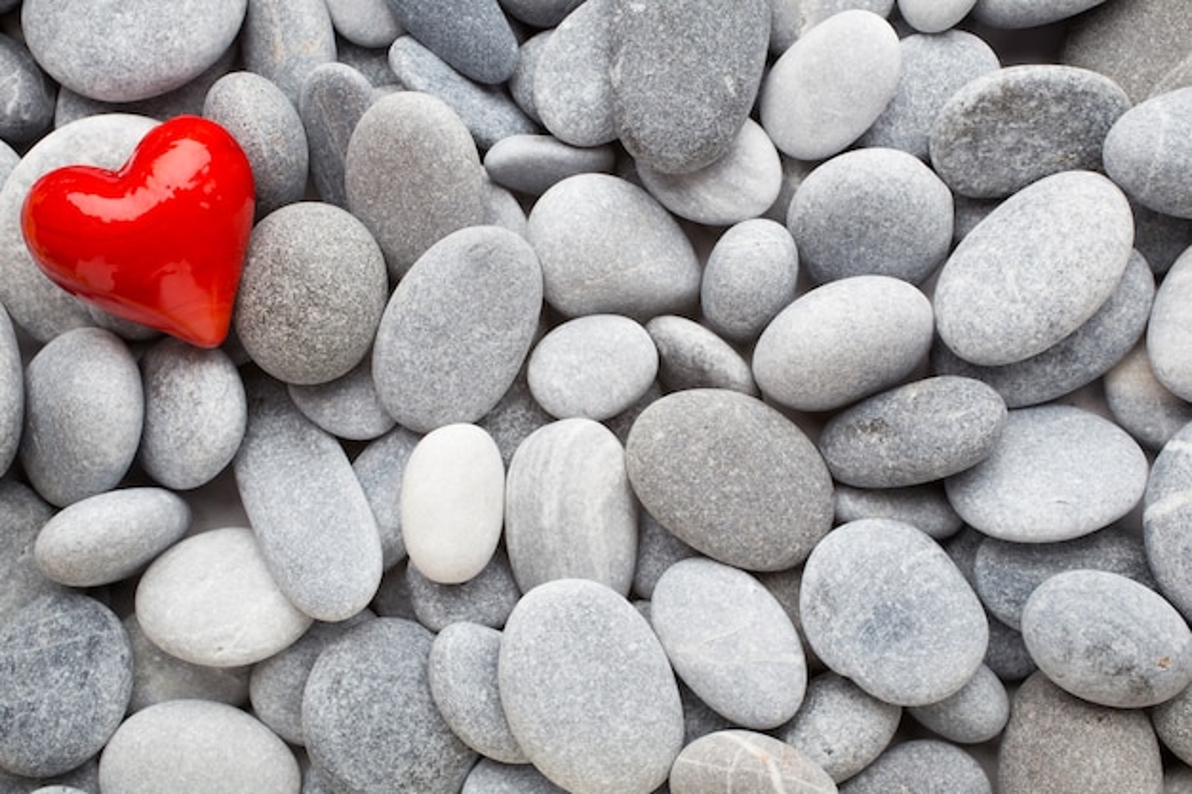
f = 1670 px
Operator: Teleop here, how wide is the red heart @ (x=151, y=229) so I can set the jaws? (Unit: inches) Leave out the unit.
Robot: 1.7
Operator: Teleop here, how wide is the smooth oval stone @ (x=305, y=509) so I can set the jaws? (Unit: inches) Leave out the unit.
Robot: 0.9
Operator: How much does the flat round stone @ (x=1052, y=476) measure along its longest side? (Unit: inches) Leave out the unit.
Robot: 1.6
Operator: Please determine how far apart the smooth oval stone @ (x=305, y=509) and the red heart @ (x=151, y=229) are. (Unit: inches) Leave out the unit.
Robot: 2.5
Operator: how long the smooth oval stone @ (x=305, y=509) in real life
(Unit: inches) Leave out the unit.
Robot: 2.0
